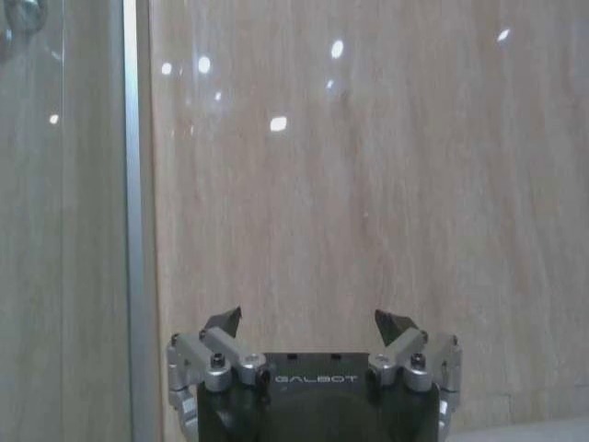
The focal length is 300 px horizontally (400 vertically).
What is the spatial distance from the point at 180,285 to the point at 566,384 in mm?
406

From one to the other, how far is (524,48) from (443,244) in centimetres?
22.2

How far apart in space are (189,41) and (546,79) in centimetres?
42.6

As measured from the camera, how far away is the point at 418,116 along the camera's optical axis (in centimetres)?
34.0

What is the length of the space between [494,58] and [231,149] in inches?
12.84

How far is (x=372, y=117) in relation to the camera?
0.341 m

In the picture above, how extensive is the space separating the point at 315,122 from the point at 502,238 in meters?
0.221

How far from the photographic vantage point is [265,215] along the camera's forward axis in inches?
12.80

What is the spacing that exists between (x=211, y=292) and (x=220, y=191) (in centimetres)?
8.4

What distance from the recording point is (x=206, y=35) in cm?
35.0

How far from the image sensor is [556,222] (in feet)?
1.007

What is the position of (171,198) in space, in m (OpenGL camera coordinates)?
(-0.139, 0.026, -0.331)

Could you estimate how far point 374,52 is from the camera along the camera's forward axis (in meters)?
0.352

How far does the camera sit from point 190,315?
1.057 feet

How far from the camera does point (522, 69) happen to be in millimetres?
346

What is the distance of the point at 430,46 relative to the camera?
0.355m

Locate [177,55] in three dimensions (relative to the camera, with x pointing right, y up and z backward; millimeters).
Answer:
(-139, 153, -347)

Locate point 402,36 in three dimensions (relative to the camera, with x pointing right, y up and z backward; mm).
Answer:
(131, 176, -356)
